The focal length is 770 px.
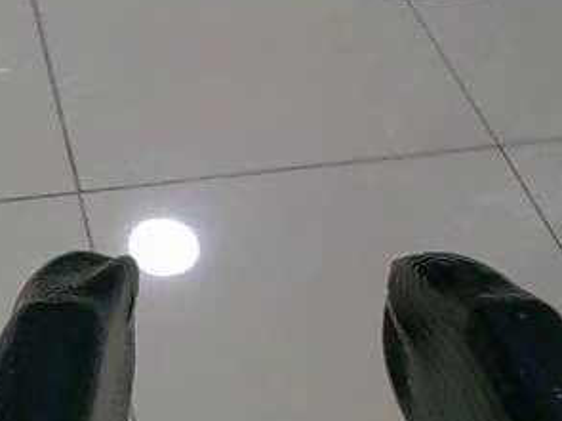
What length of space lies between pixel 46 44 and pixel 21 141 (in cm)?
14.7

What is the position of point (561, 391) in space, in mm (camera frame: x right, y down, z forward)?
(23, 15, 67)

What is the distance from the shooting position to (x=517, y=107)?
3.455 feet

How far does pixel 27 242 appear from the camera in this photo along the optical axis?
76.2cm

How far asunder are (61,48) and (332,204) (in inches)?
14.61

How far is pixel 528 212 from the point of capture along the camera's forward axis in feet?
3.124

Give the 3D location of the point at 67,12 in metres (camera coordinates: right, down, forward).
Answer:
(-0.266, -0.245, 0.940)

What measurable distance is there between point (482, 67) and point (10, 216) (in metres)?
0.660

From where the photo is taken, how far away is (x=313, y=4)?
3.502 ft

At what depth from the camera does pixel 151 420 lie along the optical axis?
685 millimetres

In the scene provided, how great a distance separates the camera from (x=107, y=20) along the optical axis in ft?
3.119

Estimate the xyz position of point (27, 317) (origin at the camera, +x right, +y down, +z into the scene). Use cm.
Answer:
(-2.4, 1.0, 7.1)

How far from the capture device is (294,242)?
84.2cm

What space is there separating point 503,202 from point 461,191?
0.052 metres

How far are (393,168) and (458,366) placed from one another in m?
0.867

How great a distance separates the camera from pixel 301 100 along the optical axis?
0.958 meters

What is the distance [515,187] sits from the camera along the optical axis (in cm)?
96.9
